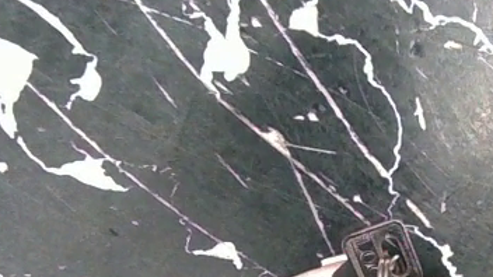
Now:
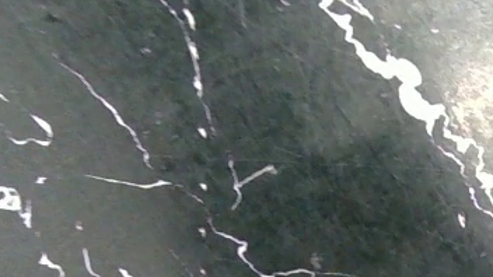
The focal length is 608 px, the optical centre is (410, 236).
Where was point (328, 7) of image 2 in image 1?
out of view
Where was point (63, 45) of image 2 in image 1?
out of view
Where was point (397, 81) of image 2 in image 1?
out of view
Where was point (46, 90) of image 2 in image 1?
out of view
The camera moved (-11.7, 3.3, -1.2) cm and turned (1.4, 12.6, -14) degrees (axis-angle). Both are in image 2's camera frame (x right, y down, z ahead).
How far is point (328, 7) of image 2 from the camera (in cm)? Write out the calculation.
In image 1: out of view, so can't triangulate
Depth by eye ~ 12.8 cm
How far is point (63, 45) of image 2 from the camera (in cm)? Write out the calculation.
In image 1: out of view, so can't triangulate
Depth by eye ~ 12.1 cm
